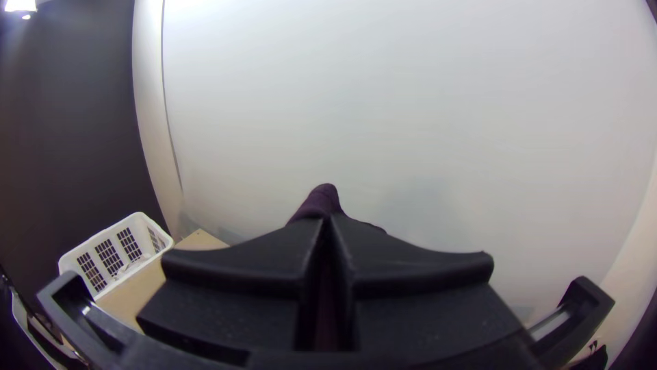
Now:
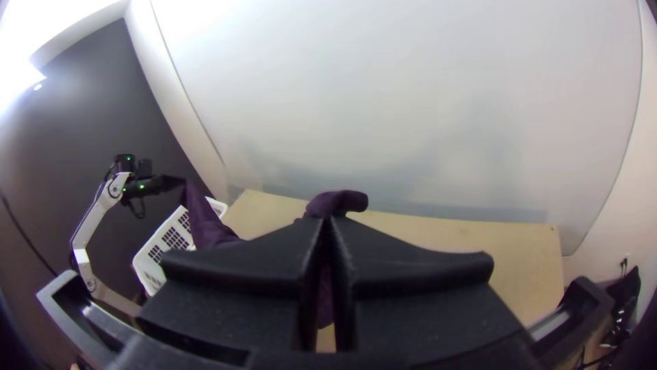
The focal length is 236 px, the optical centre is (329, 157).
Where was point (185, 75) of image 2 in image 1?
[170, 75]
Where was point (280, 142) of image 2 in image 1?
[253, 189]
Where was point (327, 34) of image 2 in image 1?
[354, 77]
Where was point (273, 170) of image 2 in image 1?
[235, 217]
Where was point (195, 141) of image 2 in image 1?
[159, 153]
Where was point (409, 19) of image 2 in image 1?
[459, 87]
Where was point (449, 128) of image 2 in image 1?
[464, 222]
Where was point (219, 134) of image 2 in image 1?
[185, 156]
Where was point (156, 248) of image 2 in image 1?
[87, 256]
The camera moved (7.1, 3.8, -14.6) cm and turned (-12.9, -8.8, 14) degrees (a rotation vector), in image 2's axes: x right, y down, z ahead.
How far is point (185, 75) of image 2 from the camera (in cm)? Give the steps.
In image 1: (170, 75)
Lens distortion: too large to triangulate
Depth by eye ≈ 98.5 cm
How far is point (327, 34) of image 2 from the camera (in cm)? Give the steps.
In image 1: (354, 77)
Lens distortion: too large to triangulate
Depth by eye ≈ 56.8 cm
